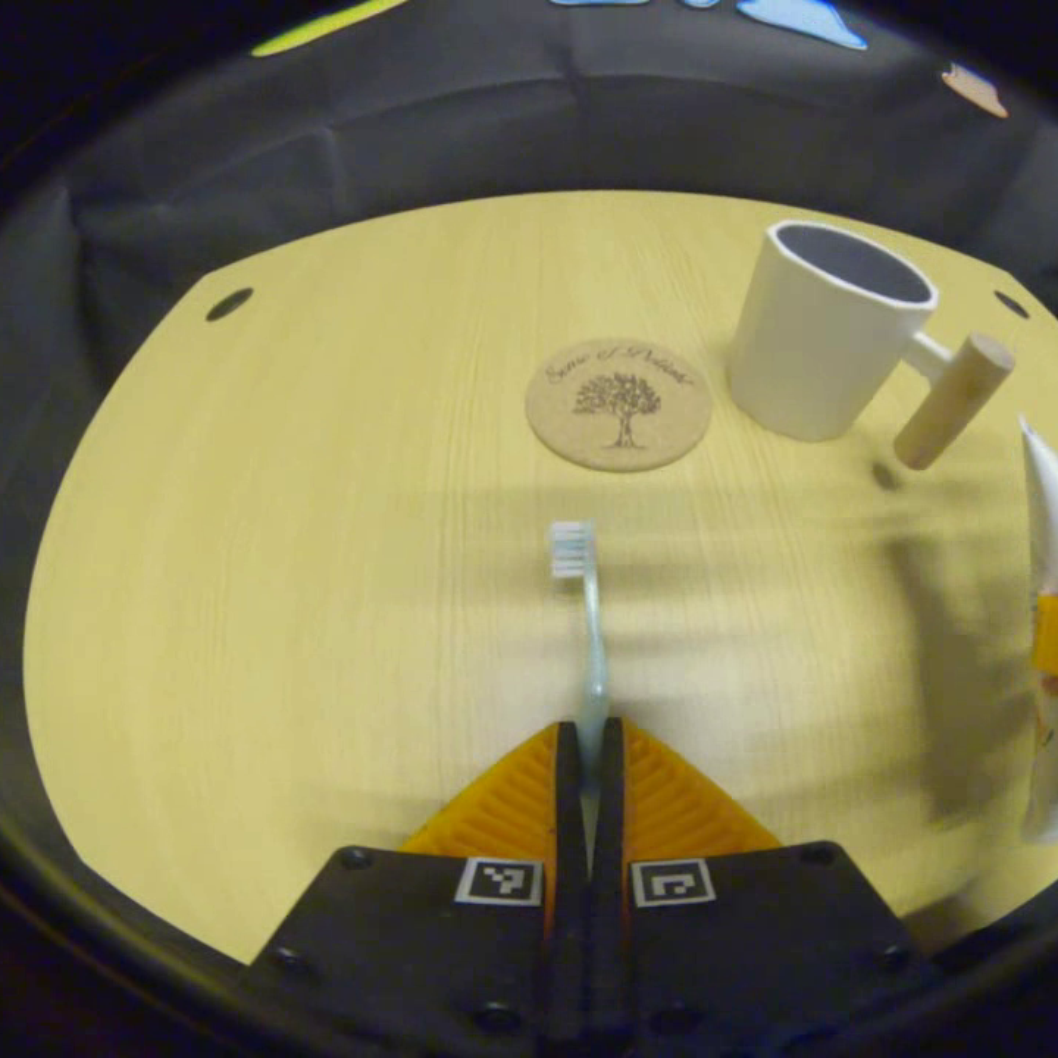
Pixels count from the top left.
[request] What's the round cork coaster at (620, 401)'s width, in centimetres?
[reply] Approximately 8.8 centimetres.
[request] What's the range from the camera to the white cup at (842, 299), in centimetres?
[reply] Close to 13.2 centimetres.
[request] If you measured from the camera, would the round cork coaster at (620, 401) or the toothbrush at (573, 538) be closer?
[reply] It looks like the toothbrush is nearer.
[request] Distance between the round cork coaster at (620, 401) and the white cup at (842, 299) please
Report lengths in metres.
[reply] About 0.113 metres, straight-line.
